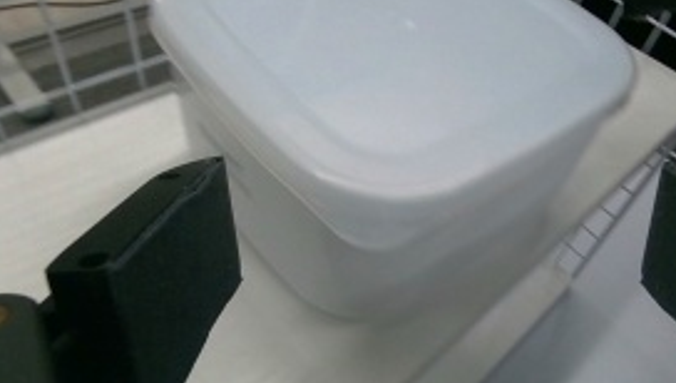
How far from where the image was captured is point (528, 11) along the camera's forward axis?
0.582ft

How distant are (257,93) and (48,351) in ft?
0.271

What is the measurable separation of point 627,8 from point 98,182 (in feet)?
0.640

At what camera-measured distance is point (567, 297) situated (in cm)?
41.3

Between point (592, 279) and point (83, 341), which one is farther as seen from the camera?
point (592, 279)

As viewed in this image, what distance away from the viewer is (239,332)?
0.520ft

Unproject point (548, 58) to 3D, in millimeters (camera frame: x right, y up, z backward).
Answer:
(65, 41, -162)

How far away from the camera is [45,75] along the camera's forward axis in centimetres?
150.7

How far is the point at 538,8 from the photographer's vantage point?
0.586ft

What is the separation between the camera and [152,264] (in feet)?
0.264

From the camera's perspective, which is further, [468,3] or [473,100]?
[468,3]

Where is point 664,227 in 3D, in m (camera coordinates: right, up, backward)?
(0.060, -0.007, -0.093)

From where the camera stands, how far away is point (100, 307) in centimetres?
7.3

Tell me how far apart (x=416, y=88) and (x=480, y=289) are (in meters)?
0.073

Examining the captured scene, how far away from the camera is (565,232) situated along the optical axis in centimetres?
19.5

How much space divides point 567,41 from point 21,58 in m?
1.665

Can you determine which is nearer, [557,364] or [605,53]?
[605,53]

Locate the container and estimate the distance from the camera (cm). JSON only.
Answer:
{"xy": [401, 65], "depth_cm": 15.1}
